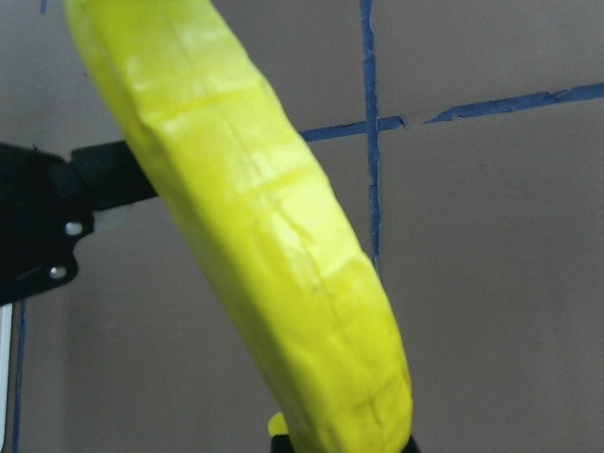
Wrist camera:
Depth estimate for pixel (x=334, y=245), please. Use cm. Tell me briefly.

Pixel (x=334, y=245) lies at roughly 11.8 centimetres from the camera.

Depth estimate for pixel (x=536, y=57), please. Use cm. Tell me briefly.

Pixel (x=536, y=57) lies at roughly 30.7 centimetres from the camera.

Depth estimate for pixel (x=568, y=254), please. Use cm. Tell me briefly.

Pixel (x=568, y=254) lies at roughly 28.7 centimetres from the camera.

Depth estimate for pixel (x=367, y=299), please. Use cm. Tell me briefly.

Pixel (x=367, y=299) lies at roughly 11.9 centimetres from the camera.

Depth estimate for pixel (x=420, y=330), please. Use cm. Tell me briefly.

Pixel (x=420, y=330) lies at roughly 31.8 centimetres from the camera.

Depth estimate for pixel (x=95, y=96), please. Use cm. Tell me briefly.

Pixel (x=95, y=96) lies at roughly 47.6 centimetres from the camera.

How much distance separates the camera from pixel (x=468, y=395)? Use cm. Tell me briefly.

The camera is separated from pixel (x=468, y=395) by 30.1 centimetres.

